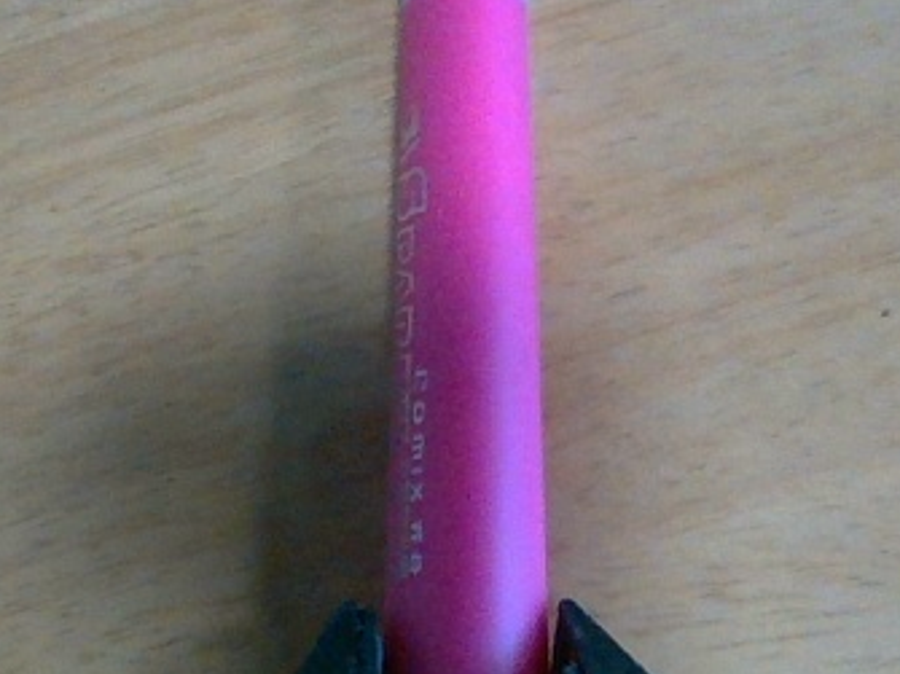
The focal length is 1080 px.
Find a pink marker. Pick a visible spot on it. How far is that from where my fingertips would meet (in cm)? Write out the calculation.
Where the fingertips would meet: at (448, 637), depth: about 10.2 cm
Pink marker: at (468, 320), depth: about 10.7 cm
Ahead = object depth - fingertip depth = 10.7 - 10.2 = 0.5 cm
Right of the fingertips: about 0.3 cm
Down from the fingertips: about -3.1 cm
Straight-line distance = sqrt(ahead^2 + right^2 + down^2) = sqrt(0.5^2 + 0.3^2 + (-3.1)^2) = 3.2 cm
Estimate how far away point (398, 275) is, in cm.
11.5
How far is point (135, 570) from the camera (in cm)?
11.6
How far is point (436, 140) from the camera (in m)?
0.12
